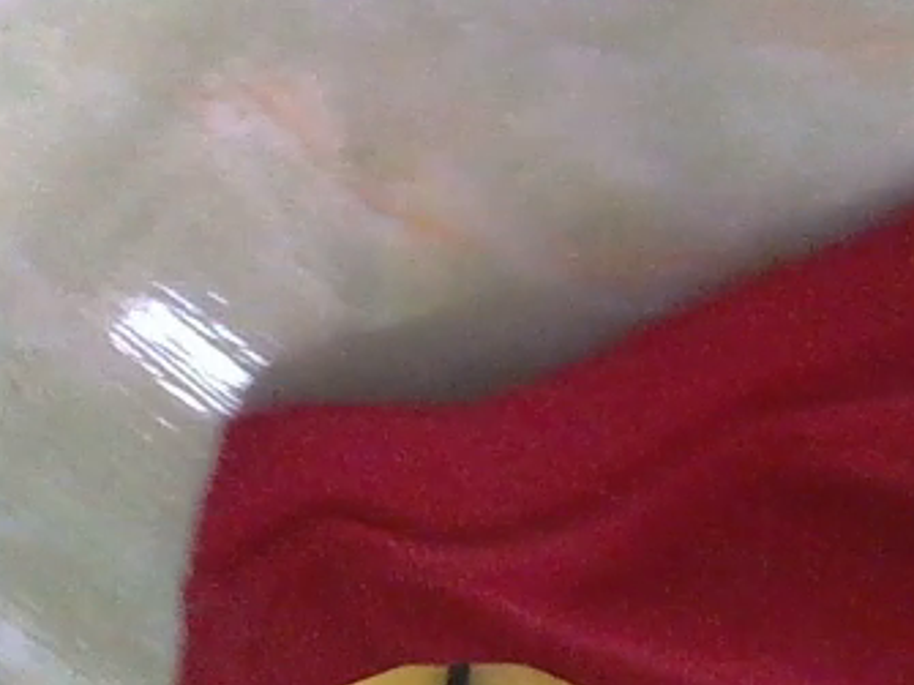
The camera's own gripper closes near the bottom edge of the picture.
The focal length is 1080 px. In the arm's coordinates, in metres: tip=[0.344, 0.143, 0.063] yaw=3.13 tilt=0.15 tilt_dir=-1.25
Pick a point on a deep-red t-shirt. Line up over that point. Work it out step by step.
Deep-red t-shirt: pixel (885, 484)
Where the gripper would land: (480, 425)
Error right in the picture ≈ 0.051 m
Error up in the picture ≈ -0.005 m
Picture right, in the arm's axes = (cos(yaw), sin(yaw)) = (cos(3.13), sin(3.13)) = (-1.000, 0.012)
Picture up, in the arm's axes = (-sin(yaw), cos(yaw)) = (-0.012, -1.000)
Move = error right × picture right + error up × picture up = 0.051 × (-1.000, 0.012) + (-0.005) × (-0.012, -1.000) = (-0.051, 0.006) m
New position = tip + move = (0.344, 0.143) + (-0.051, 0.006) = (0.293, 0.149) m
Distance to move = √((-0.051)² + 0.006²) = 0.051 m
Lined up to begin with (within 0.02 m)? 0.051 ≥ 0.02, so no
